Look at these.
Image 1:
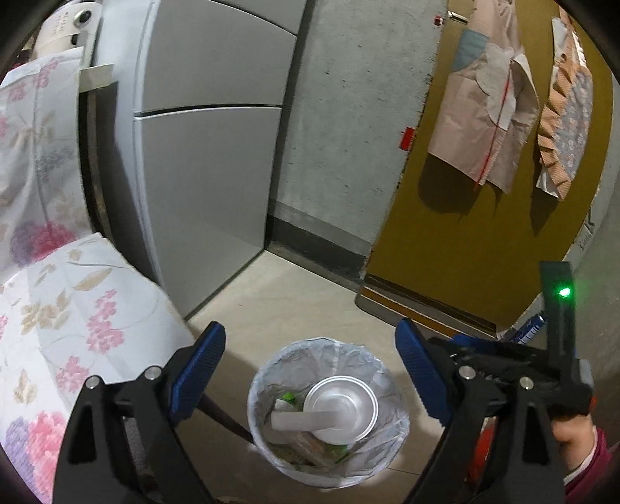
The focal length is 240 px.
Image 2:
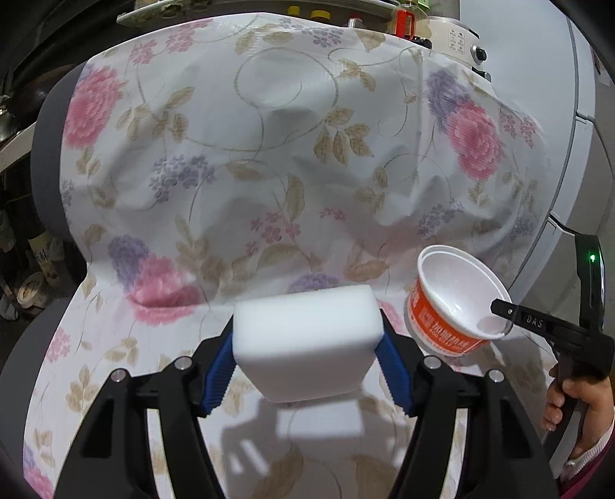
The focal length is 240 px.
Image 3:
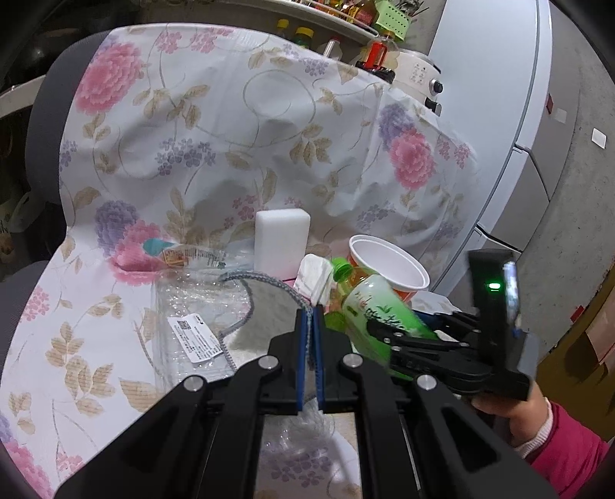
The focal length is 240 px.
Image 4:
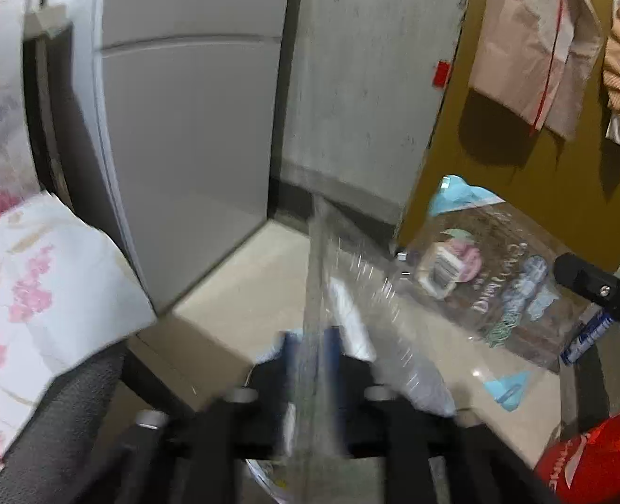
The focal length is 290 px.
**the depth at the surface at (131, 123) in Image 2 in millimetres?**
164

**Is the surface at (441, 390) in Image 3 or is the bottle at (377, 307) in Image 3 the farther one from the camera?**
bottle at (377, 307) in Image 3

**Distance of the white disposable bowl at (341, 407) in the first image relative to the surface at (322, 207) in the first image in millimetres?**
701

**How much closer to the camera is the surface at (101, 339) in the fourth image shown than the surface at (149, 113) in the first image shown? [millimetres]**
181

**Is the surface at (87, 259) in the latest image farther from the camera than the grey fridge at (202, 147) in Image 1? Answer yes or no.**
No

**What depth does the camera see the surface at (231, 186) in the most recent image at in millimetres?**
724

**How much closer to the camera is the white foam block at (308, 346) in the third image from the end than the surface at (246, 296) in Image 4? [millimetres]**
663

